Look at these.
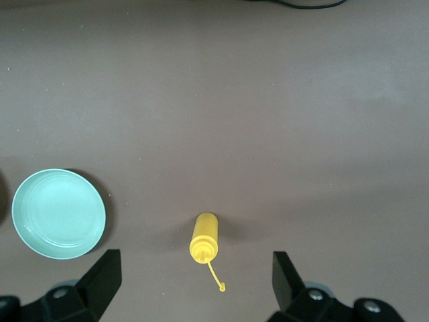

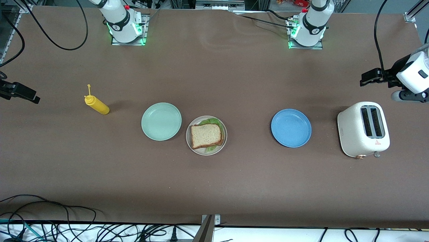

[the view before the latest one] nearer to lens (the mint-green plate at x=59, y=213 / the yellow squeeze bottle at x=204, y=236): the yellow squeeze bottle
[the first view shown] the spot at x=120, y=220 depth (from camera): 22.5 in
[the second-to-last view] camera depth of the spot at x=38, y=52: 20.8 in
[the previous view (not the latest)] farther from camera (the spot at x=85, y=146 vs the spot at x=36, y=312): the spot at x=85, y=146
